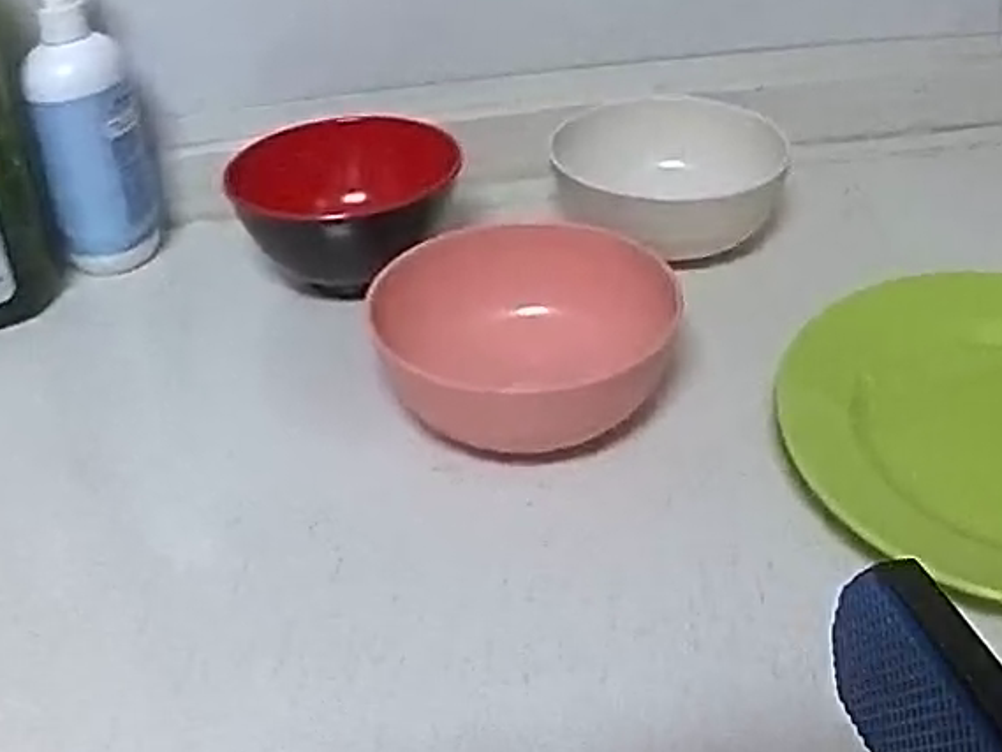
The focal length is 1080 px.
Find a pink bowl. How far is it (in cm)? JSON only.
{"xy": [522, 337], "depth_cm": 48.1}
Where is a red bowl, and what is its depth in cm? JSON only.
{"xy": [316, 226], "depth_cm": 50.2}
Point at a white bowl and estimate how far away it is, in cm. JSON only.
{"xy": [708, 154], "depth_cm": 59.6}
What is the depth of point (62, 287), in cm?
59.9
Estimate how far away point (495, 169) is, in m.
0.655
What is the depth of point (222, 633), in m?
0.365
